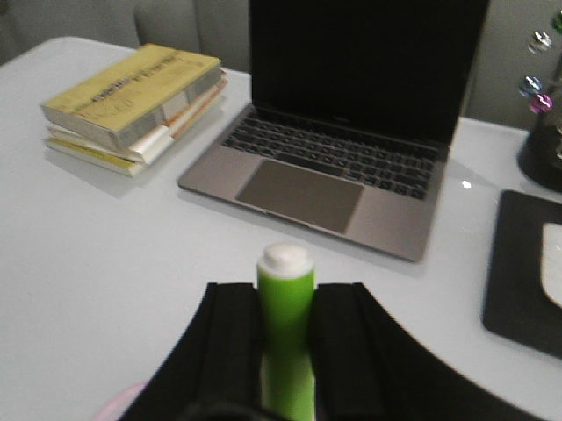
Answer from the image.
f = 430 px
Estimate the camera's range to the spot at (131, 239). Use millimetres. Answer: 491 mm
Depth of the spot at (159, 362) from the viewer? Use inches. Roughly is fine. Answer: 15 in
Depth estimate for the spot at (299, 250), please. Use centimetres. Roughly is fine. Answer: 11 cm
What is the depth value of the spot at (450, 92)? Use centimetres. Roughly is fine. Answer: 55 cm
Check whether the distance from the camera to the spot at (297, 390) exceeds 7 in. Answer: no
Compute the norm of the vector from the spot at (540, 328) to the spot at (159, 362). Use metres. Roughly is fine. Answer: 0.33 m
